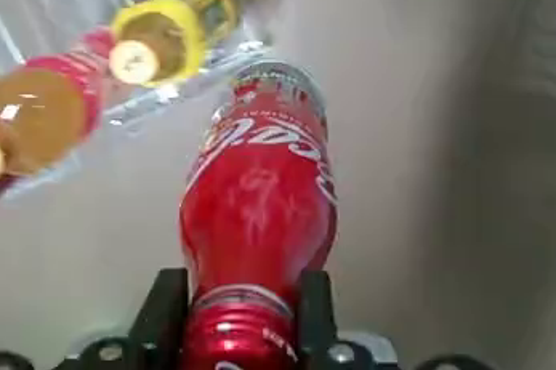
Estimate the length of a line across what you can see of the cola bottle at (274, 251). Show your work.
Real size ≈ 4.2 cm
Edge pixels: (184, 251), (328, 252)
Size in the image = √((328 − 184)² + (252 − 251)²) = 144 px
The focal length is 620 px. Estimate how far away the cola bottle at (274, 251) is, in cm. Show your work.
Distance = focal length × real size ÷ size in the image = 620 × 4.2 ÷ 144 = 18.1 cm
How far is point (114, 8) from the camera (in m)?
0.61
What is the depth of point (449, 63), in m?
0.59
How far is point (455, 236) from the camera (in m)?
0.65
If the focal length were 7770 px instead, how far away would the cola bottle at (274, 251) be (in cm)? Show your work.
Distance = focal length × real size ÷ size in the image = 7770 × 4.2 ÷ 144 = 226.6 cm
